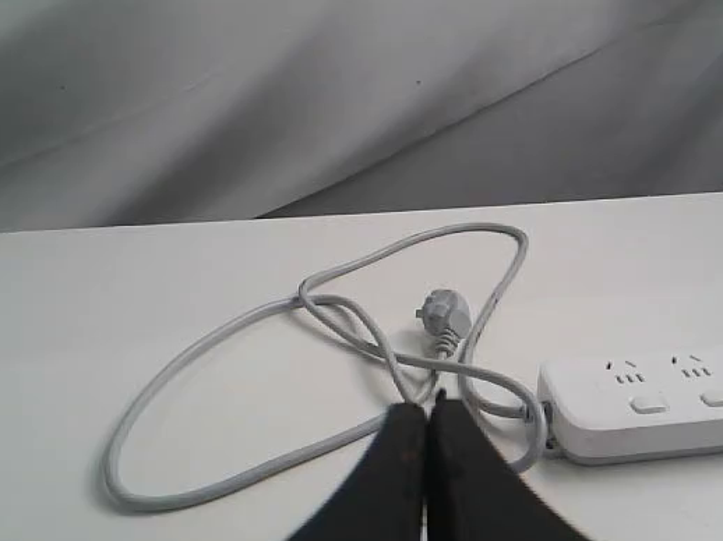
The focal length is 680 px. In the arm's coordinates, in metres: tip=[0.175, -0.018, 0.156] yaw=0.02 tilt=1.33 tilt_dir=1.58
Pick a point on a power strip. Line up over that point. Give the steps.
Power strip: at (711, 402)
Going straight down, the gripper lands: below the picture
Error right in the picture ≈ 0.160 m
Error up in the picture ≈ 0.198 m
Picture right, in the arm's axes = (cos(yaw), sin(yaw)) = (cos(0.02), sin(0.02)) = (1.000, 0.020)
Picture up, in the arm's axes = (-sin(yaw), cos(yaw)) = (-0.020, 1.000)
Move = error right × picture right + error up × picture up = 0.160 × (1.000, 0.020) + 0.198 × (-0.020, 1.000) = (0.156, 0.201) m
Goal = tip + move = (0.175, -0.018) + (0.156, 0.201) = (0.331, 0.183) m
Length of the move = √(0.156² + 0.201²) = 0.254 m
Lined up before moving (within 0.02 m)? 0.254 ≥ 0.02, so no
